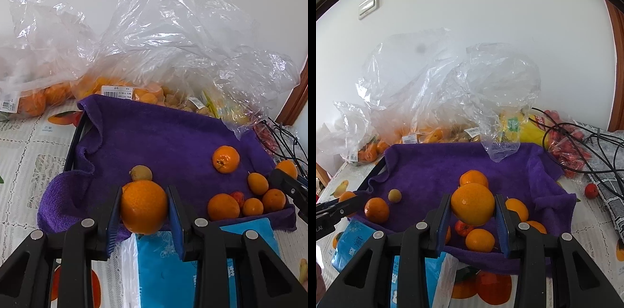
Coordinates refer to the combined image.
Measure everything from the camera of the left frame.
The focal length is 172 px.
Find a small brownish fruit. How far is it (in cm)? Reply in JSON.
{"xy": [141, 172], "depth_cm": 19.2}
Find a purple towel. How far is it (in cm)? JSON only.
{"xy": [160, 134], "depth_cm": 28.4}
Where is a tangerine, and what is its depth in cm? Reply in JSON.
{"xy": [226, 159], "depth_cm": 23.2}
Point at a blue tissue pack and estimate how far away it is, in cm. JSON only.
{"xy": [174, 265], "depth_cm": 9.4}
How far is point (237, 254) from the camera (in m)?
0.061
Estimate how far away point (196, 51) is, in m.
0.132
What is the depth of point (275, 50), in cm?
32.5
